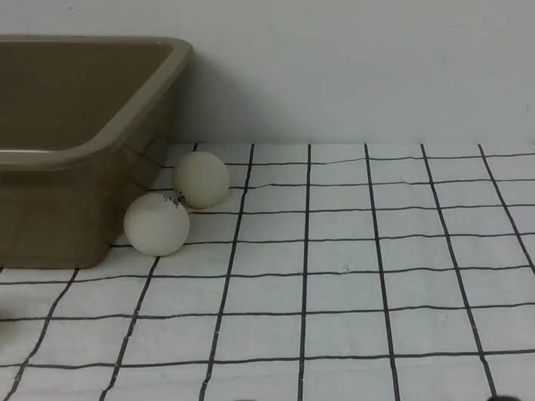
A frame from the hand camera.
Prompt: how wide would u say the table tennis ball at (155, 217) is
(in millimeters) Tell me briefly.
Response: 39 millimetres or so.

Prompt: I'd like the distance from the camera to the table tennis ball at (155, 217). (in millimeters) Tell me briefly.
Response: 420 millimetres, roughly.

